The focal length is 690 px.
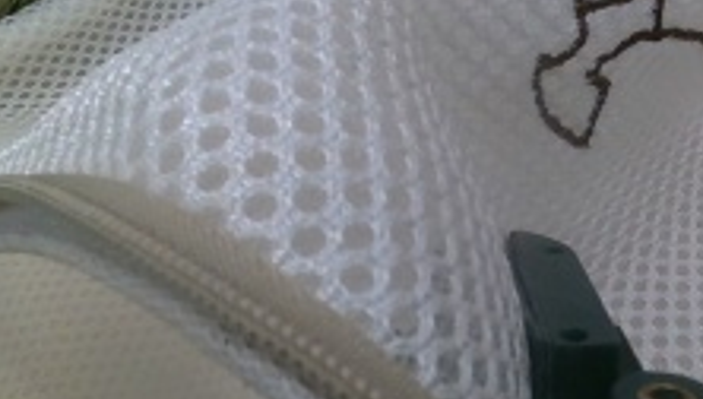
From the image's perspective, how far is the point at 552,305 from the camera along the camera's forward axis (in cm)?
8.2

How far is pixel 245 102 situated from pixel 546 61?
6.3cm

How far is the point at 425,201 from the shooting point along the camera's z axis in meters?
0.08

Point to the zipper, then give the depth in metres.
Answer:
[289, 346], 0.064 metres

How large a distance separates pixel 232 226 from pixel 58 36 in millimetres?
164

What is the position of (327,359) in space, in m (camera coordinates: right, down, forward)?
(-0.002, 0.015, 0.064)

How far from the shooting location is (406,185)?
0.08 metres

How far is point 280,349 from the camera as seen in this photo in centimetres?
6.4

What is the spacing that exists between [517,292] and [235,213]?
38 mm

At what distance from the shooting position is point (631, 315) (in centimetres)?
12.4

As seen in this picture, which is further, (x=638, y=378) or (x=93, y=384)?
(x=93, y=384)

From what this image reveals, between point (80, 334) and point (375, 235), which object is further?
point (80, 334)

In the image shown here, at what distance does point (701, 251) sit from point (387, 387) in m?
0.10

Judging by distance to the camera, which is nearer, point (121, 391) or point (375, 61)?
point (375, 61)

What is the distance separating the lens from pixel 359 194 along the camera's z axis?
0.07 m

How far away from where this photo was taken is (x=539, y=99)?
0.399 ft

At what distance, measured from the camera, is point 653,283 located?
0.429ft

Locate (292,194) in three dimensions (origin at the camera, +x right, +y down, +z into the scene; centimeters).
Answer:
(-0.6, 0.0, 7.2)
